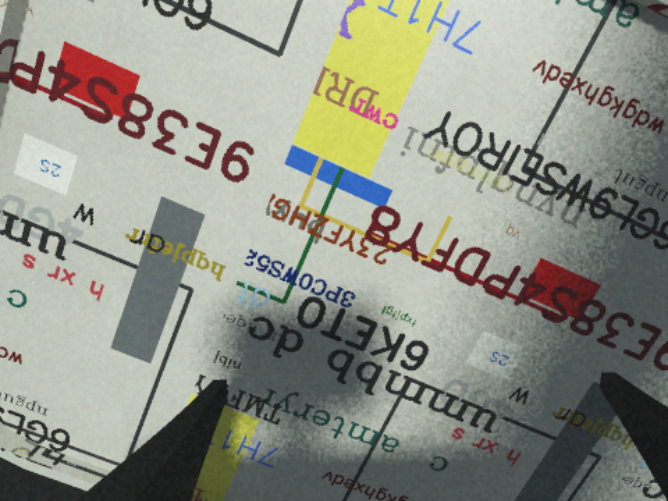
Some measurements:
Question: Say how far the tray at pixel <379, 242> is from the spot at <308, 420>. Report lengths in cm. Leave out the unit.
Answer: 6.5

Question: how about the spot at <308, 420>, is it farther than 40cm from the camera
(Y/N)
Answer: N.

Question: For the log: distance between the spot at <22, 338> and the spot at <20, 169>, in cm? Leave out the unit.
Answer: 5.4

Question: What's the depth of the spot at <338, 131> in this frame, in cm? Leave out the unit.
Answer: 13.8

Question: Can you tell how far the tray at pixel <379, 242> is from the camera, in cm? Leave out the unit.
Answer: 14.6

